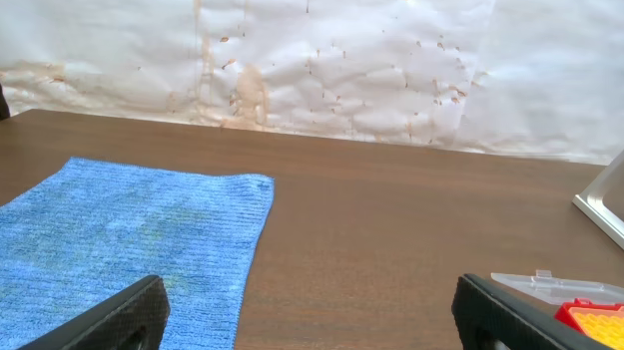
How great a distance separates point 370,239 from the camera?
0.38 m

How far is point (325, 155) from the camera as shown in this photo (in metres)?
0.56

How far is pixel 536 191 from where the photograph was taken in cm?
52.2

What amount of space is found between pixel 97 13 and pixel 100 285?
0.48m

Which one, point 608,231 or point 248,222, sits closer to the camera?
point 248,222

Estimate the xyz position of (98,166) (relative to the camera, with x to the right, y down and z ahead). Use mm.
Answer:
(-303, -13, 448)

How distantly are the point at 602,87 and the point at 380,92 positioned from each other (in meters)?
0.39

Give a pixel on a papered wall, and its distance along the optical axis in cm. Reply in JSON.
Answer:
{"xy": [339, 65], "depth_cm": 57.0}

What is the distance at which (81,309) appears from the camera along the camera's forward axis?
0.857 feet

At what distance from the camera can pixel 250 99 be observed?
23.58 inches

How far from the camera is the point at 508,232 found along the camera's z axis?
42.1 cm

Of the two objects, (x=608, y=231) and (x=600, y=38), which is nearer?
(x=608, y=231)

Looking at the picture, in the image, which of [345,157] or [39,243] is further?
[345,157]

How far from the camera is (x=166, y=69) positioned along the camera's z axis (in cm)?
57.5

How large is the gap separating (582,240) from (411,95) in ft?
1.08

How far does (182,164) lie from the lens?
0.48 meters

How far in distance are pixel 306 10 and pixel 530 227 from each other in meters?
0.47

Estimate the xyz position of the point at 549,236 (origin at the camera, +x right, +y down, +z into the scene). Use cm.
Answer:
(30.5, 8.0, 42.1)
